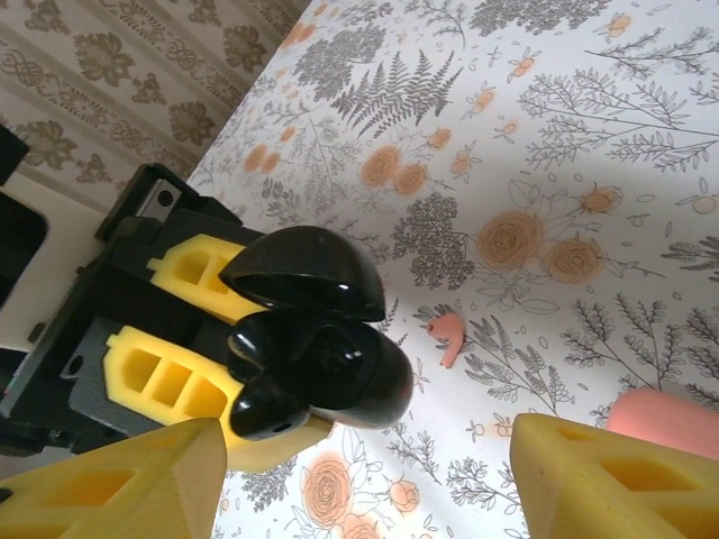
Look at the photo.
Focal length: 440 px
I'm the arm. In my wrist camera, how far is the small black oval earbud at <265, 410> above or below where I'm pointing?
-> up: 1.0cm
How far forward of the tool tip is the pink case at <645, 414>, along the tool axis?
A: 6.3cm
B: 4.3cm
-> A
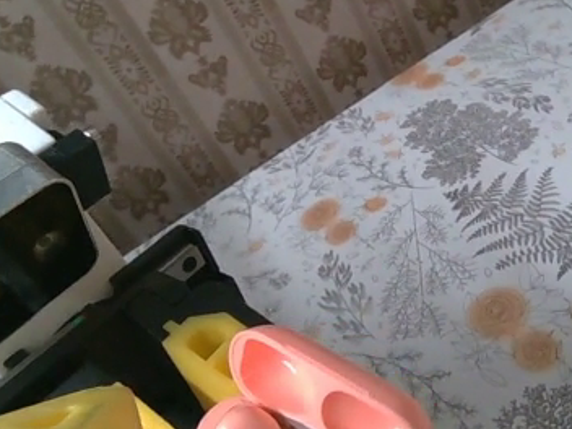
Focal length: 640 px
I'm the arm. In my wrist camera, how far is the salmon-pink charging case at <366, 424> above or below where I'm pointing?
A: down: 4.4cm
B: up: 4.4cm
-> A
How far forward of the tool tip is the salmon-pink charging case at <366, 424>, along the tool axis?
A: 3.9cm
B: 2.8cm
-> A
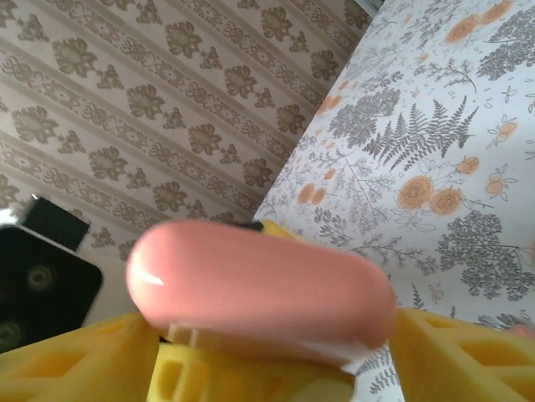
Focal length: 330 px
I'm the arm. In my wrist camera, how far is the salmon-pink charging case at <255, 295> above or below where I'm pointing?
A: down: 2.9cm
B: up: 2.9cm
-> B
